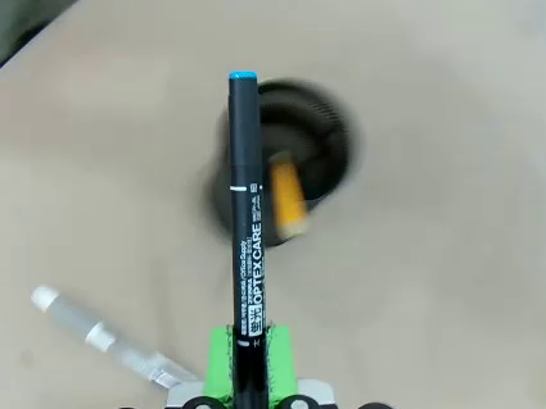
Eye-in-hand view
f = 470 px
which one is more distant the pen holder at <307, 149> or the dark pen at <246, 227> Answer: The pen holder is further away.
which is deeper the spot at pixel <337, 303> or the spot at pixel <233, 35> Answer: The spot at pixel <233, 35>.
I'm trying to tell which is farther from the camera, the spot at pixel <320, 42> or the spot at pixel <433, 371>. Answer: I'd go with the spot at pixel <320, 42>.
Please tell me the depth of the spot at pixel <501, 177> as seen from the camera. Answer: That's 42.3 cm.
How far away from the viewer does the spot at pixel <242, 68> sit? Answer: Estimated at 39.8 cm.
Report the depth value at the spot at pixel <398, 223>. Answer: Roughly 38.1 cm.
